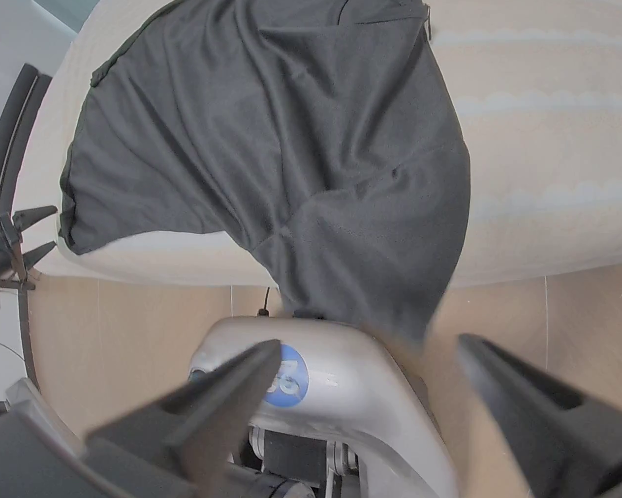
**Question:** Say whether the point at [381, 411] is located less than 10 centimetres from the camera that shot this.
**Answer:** no

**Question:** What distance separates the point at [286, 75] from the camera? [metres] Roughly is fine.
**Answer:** 0.19 metres

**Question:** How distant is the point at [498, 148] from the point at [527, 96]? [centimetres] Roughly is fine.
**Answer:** 6 centimetres

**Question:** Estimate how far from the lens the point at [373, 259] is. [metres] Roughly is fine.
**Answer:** 0.17 metres

